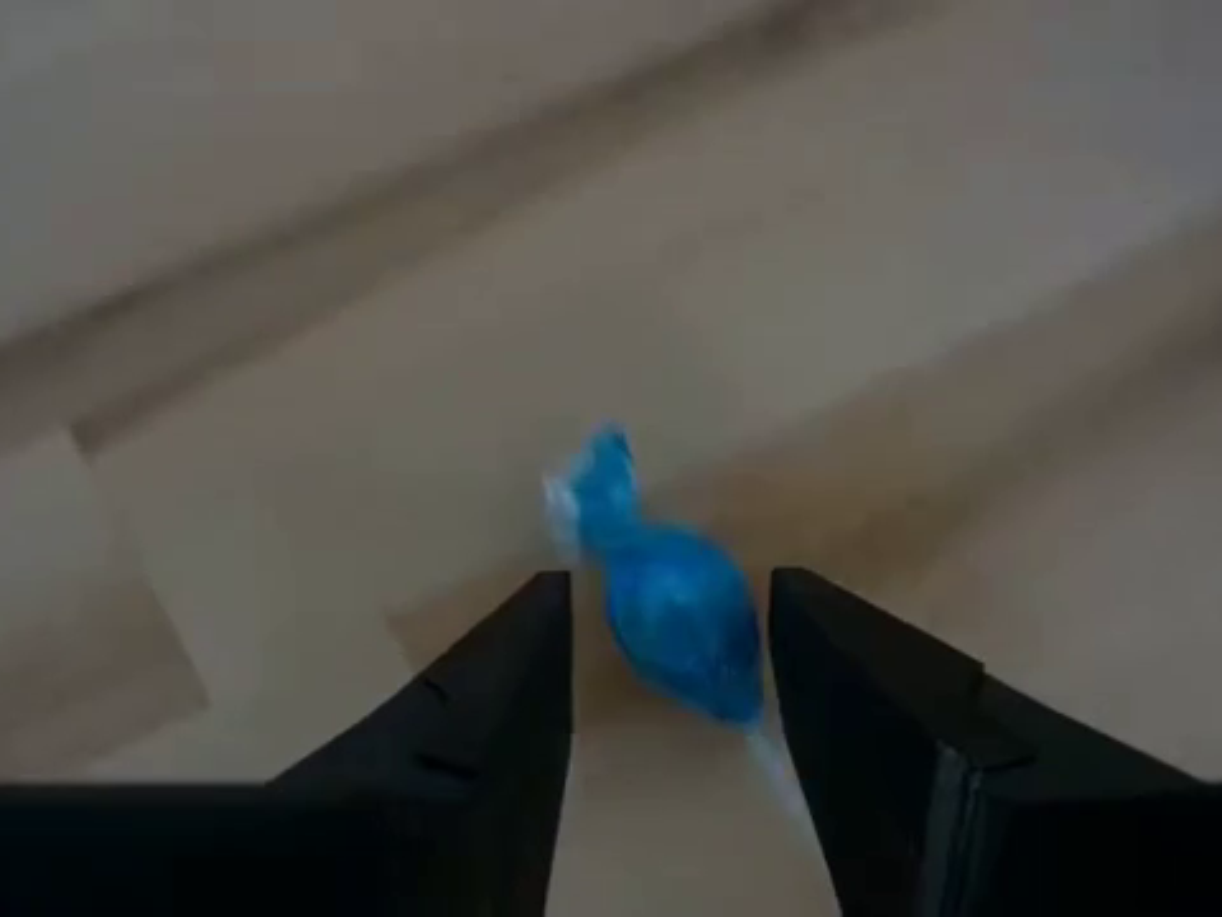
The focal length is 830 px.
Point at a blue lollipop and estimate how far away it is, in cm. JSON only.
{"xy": [675, 617], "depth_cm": 10.2}
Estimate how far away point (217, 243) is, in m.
0.115
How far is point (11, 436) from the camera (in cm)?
11.6
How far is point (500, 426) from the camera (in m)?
0.117
